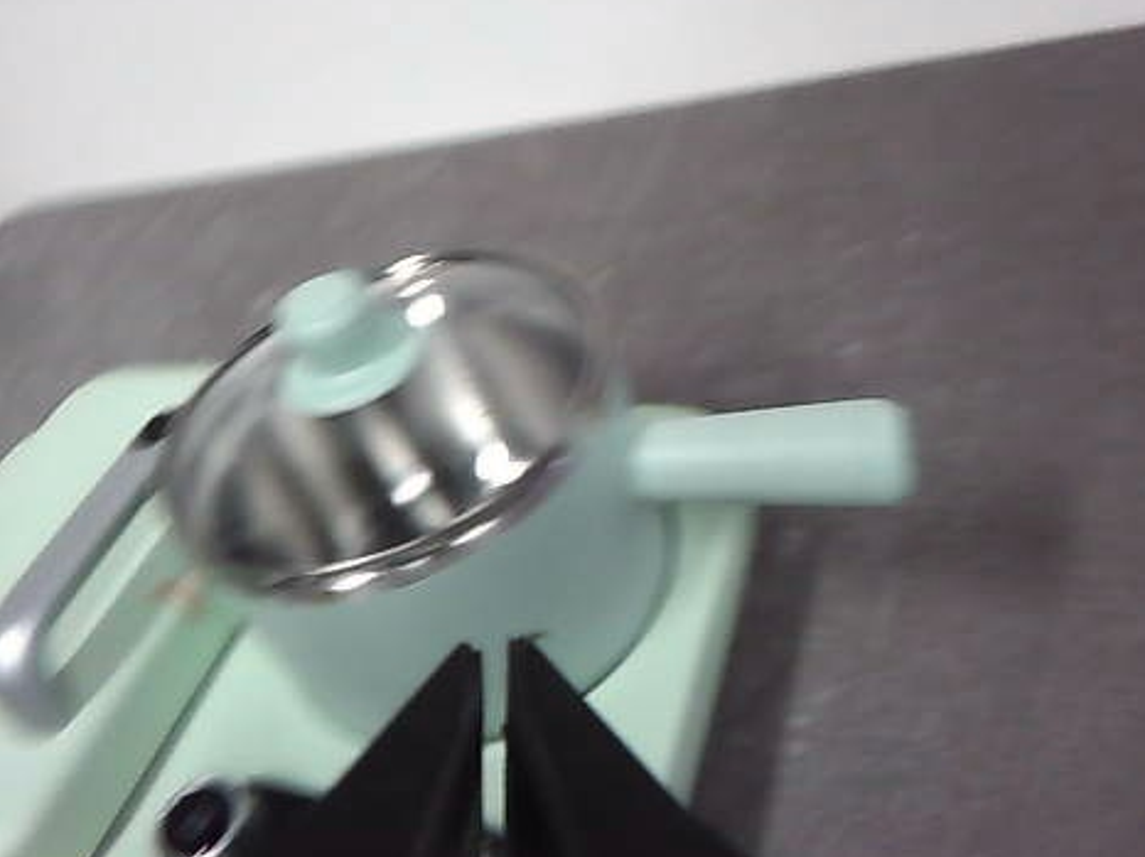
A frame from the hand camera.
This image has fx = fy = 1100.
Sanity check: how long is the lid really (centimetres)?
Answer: 14.9 cm.
